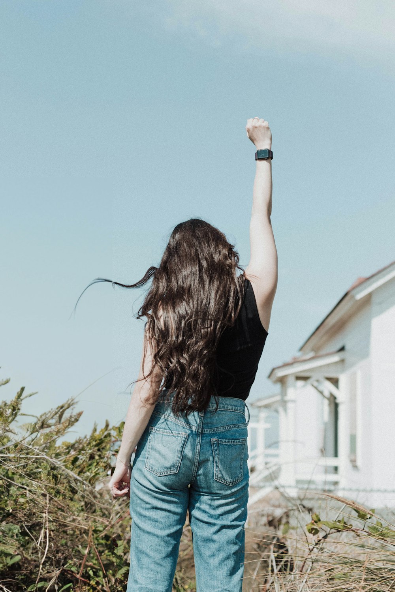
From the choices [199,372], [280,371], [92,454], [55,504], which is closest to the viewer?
[199,372]

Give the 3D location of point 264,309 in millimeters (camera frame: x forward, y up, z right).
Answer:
(1990, -49, 248)

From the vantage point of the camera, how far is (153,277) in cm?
209

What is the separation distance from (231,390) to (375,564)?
0.83 meters

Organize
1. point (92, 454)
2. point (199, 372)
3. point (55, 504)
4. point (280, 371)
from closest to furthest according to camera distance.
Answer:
1. point (199, 372)
2. point (55, 504)
3. point (92, 454)
4. point (280, 371)

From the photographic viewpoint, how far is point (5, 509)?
2.48 meters

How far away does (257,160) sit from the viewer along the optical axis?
2.25m

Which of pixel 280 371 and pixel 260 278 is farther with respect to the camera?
pixel 280 371

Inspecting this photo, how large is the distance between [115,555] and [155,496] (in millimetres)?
1013

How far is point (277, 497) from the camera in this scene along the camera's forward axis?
1009 centimetres

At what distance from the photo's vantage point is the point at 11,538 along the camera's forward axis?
2.43 meters

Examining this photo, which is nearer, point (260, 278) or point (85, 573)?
point (260, 278)

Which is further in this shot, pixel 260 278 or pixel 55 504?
pixel 55 504

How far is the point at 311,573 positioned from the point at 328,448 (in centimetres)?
1349

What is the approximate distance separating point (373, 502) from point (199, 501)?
7463 mm

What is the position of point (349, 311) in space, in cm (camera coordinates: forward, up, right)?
(1228, -35, 349)

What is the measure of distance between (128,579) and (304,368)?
11.2 metres

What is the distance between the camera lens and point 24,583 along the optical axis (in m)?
2.61

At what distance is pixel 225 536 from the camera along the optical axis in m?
1.95

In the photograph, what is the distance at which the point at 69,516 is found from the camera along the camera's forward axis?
2.60 metres

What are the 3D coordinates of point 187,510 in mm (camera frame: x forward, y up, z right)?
(2049, -820, -38)

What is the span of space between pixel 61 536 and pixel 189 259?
5.34 feet

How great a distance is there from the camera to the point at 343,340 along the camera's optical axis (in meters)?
13.3
